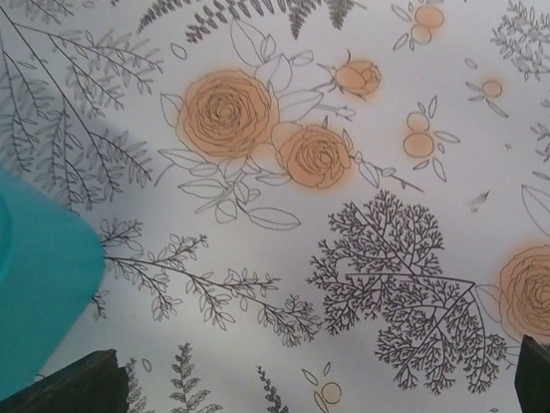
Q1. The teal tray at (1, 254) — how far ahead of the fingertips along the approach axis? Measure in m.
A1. about 0.020 m

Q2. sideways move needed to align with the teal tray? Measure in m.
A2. left 0.084 m

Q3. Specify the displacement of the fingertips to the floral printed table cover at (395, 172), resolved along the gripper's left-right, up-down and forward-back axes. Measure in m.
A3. right 0.025 m, then up 0.015 m, then forward 0.094 m

